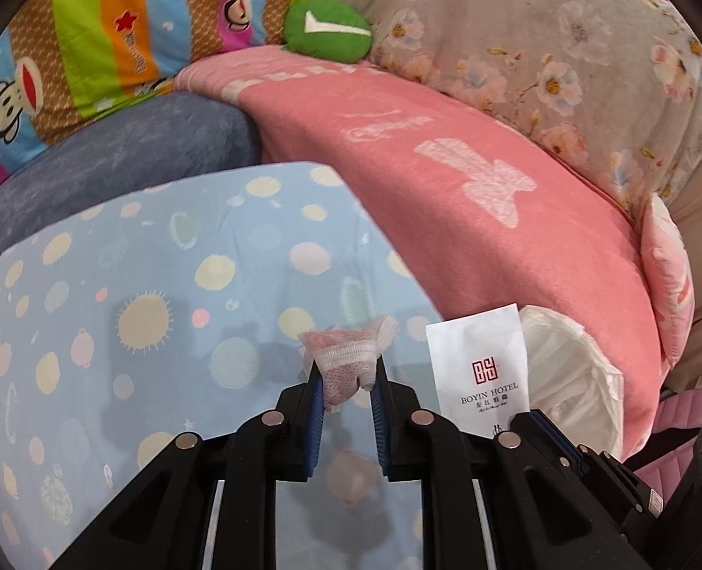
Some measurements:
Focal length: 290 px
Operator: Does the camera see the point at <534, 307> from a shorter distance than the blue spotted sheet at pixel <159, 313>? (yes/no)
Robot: No
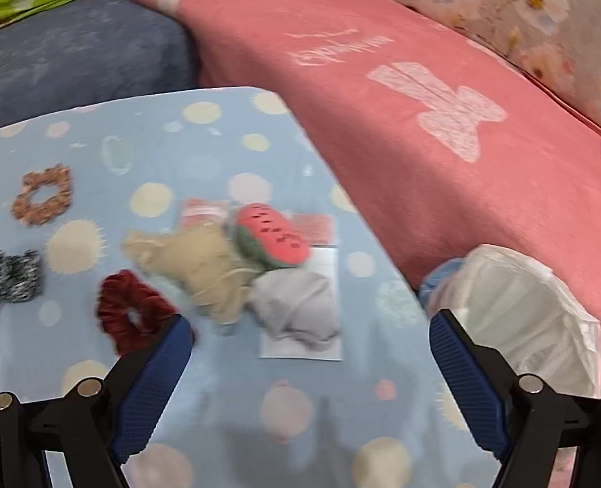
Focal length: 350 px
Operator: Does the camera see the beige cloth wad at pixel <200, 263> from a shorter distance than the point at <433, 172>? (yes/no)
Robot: Yes
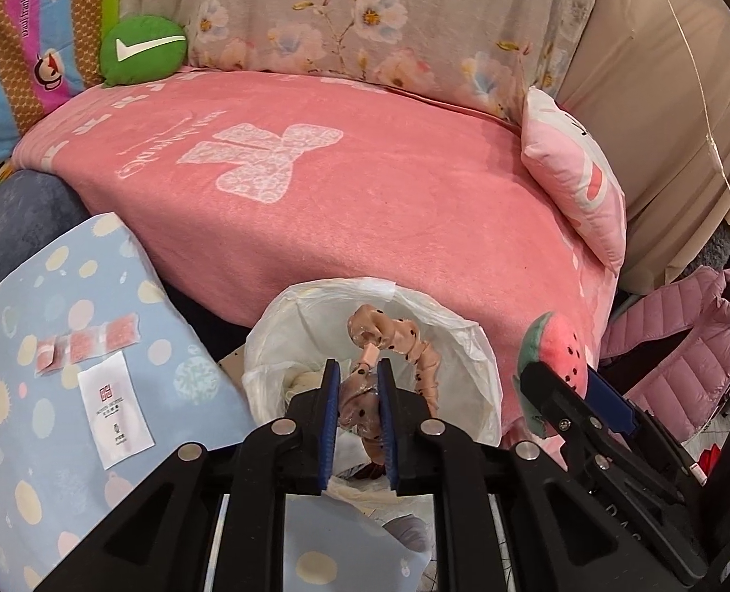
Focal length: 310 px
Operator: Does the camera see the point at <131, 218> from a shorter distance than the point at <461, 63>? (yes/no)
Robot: Yes
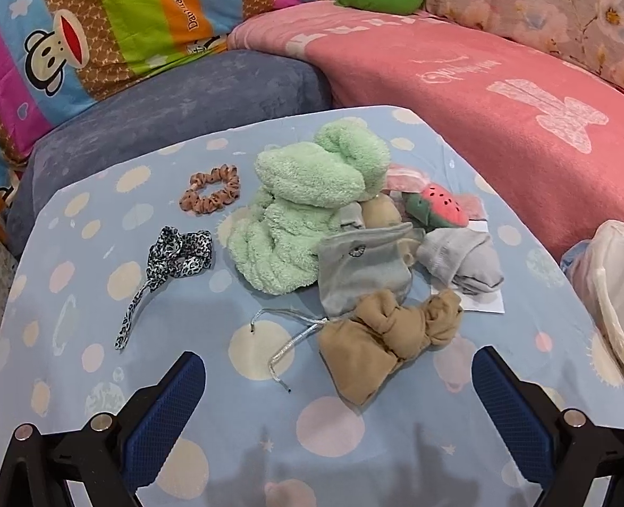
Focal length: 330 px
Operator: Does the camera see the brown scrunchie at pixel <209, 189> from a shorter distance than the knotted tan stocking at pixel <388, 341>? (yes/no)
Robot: No
